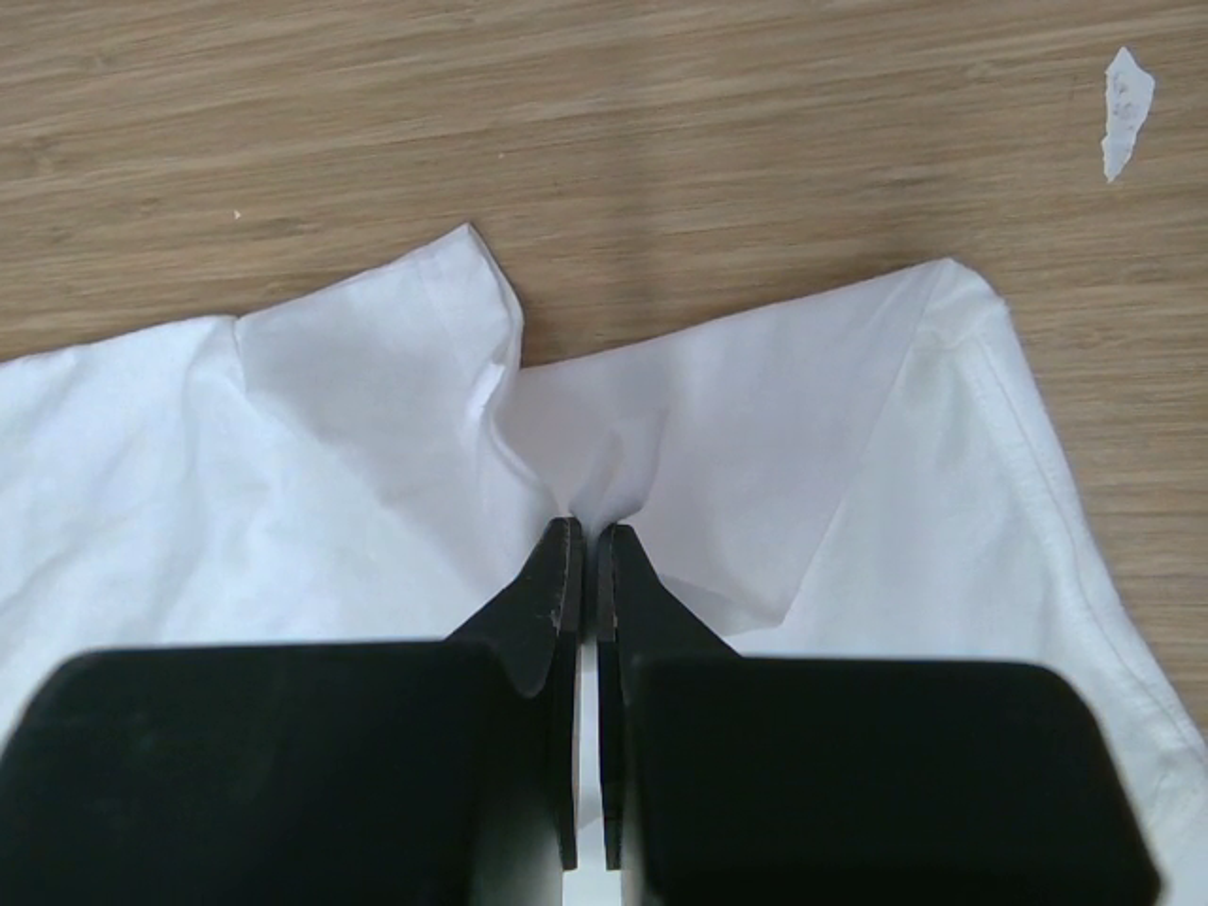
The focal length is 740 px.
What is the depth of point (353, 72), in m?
0.210
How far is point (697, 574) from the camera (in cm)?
20.8
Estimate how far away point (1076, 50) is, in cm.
17.4
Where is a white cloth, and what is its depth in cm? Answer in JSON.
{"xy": [336, 463], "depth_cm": 22.5}
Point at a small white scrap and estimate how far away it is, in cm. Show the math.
Pixel: (1129, 85)
Opposite edges: (1126, 164), (1132, 54)
Size in pixels = √((1132 - 1126)² + (164 - 54)²) = 110 px
Physical size ≈ 2.5 cm
Distance = focal length · physical size / size in pixels = 740 · 2.5 / 110 = 16.8 cm
